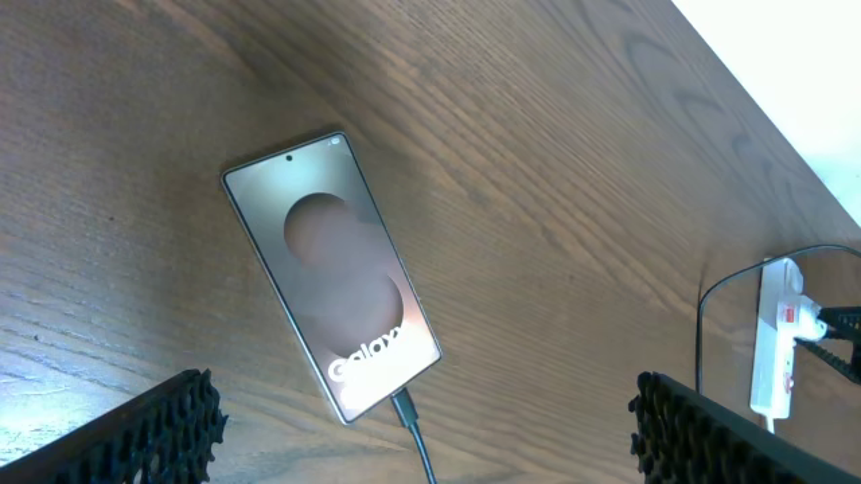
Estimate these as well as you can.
Compute the depth of the phone at pixel (297, 192) in camera coordinates. -> ~25 centimetres
Sideways move to line up with the phone at pixel (297, 192), please. -> Left: 8 centimetres
